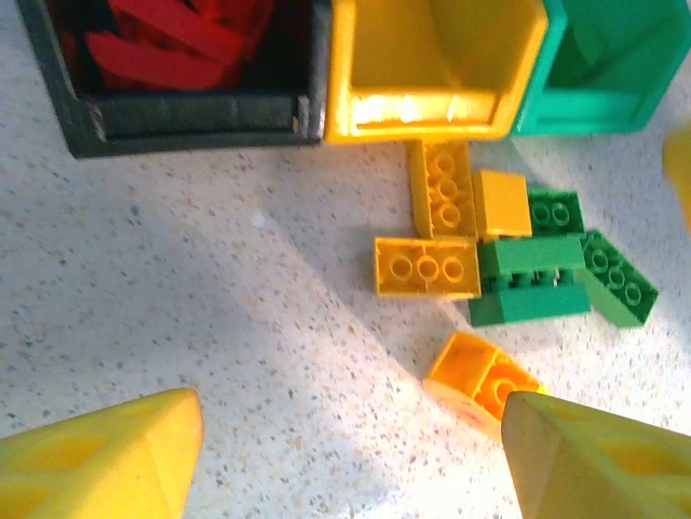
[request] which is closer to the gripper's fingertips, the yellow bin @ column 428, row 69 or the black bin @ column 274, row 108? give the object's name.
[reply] the black bin
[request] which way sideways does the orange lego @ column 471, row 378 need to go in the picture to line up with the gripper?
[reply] left
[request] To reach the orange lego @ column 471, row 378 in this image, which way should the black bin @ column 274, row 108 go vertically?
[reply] down
